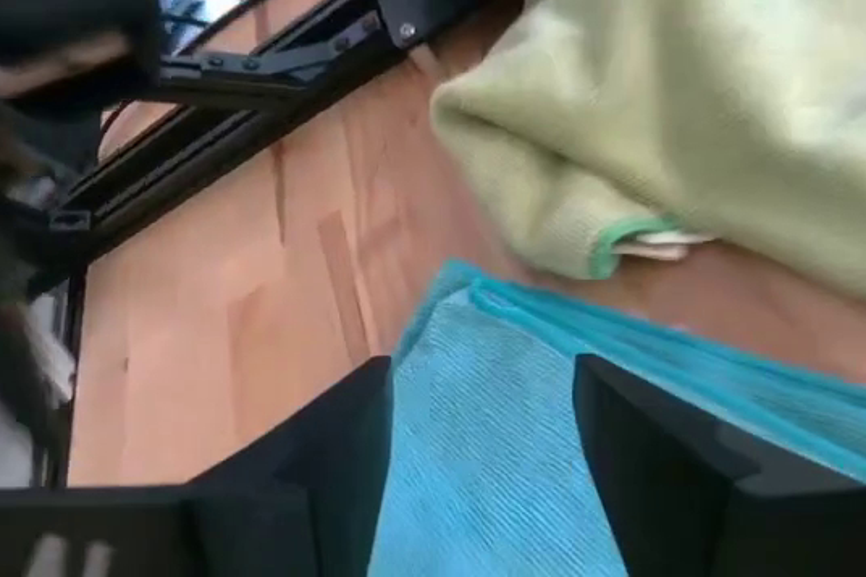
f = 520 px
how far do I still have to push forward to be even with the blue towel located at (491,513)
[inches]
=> About 2.2 in along the axis.
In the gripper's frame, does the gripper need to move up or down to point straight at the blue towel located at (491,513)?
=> It's down in the gripper's frame.
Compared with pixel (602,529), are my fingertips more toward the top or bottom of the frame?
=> The fingertips are nearer the top of the frame than pixel (602,529).
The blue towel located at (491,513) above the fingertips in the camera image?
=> No.
